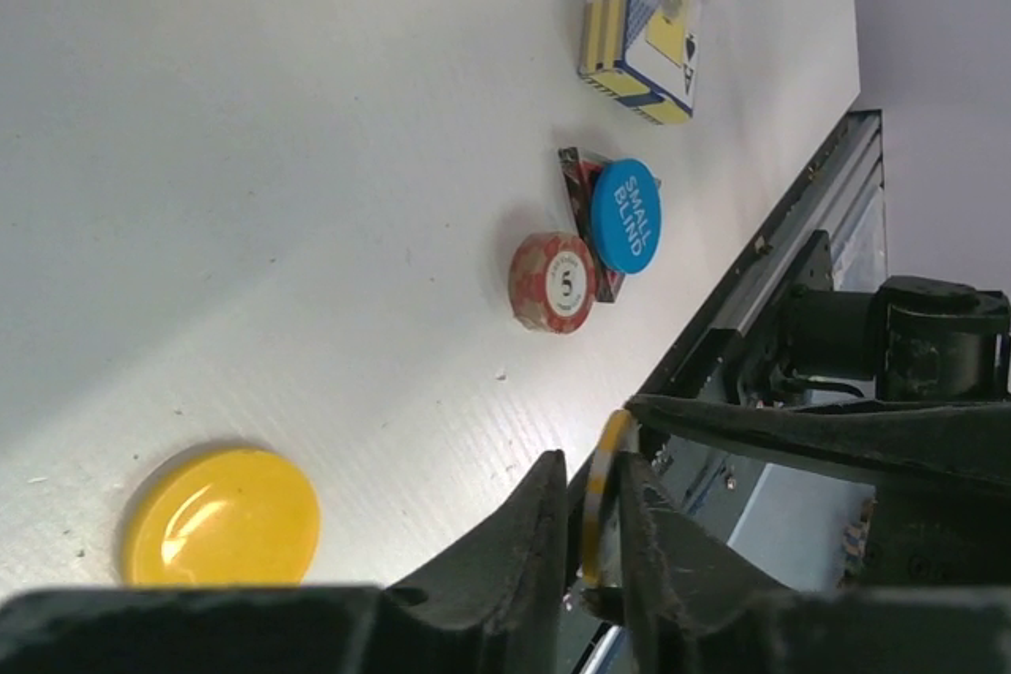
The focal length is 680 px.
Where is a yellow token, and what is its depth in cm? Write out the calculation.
Pixel: (222, 514)
Edges: (125, 514), (320, 514)
Span in the image = 320 - 125 = 195 px
Actual span ~ 4.9 cm
Depth = focal length * actual span / span in the image = 680 * 4.9 / 195 = 17.1 cm
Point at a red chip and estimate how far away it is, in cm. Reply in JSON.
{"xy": [552, 282], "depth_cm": 26.5}
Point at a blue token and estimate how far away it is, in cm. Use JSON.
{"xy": [624, 215], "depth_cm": 29.6}
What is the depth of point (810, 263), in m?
0.521
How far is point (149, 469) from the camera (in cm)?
16.5
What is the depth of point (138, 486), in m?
0.164
